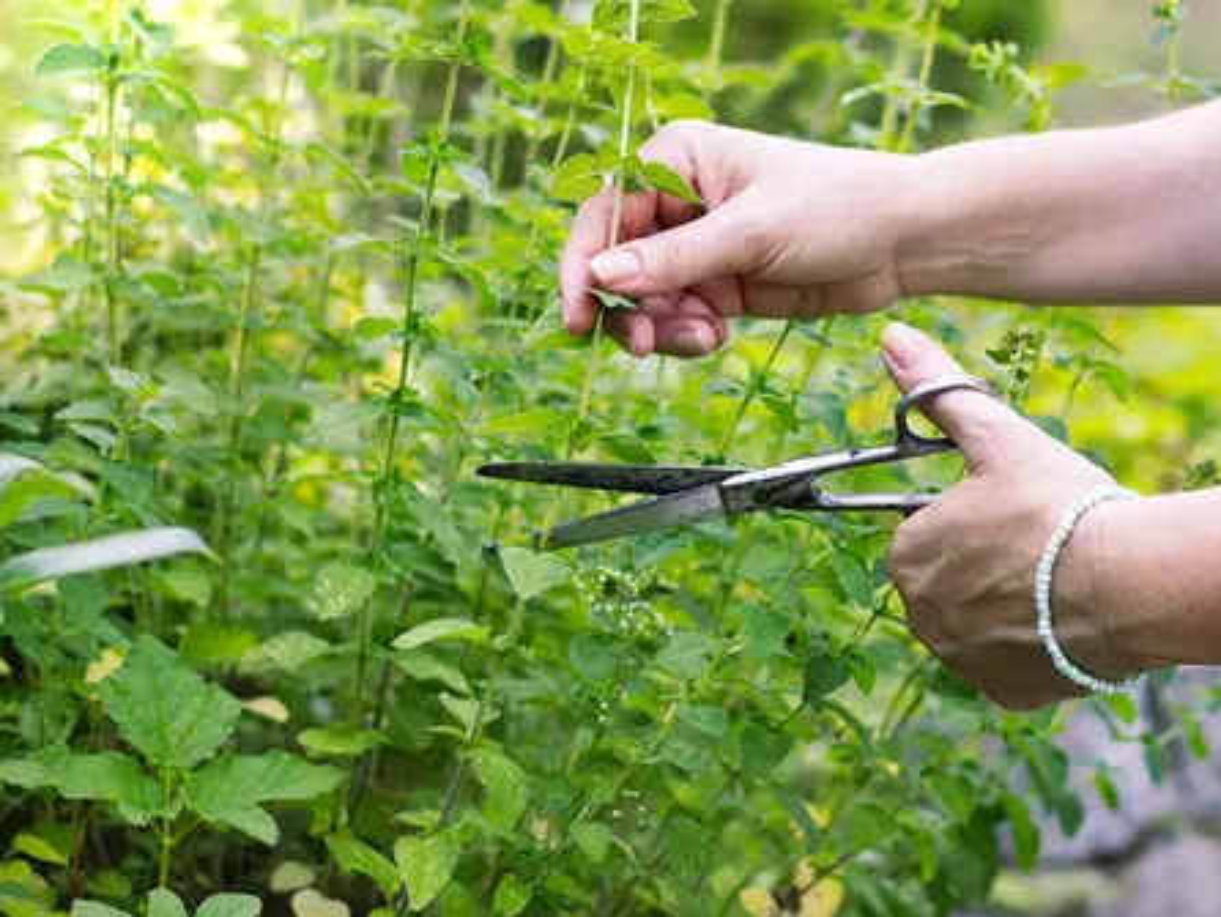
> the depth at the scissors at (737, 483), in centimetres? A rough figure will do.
roughly 104cm
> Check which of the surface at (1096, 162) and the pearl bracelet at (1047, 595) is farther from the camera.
the surface at (1096, 162)
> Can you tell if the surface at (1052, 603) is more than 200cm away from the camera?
no
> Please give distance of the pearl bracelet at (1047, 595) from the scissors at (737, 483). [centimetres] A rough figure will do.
roughly 11cm
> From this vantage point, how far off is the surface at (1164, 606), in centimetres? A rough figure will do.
roughly 99cm
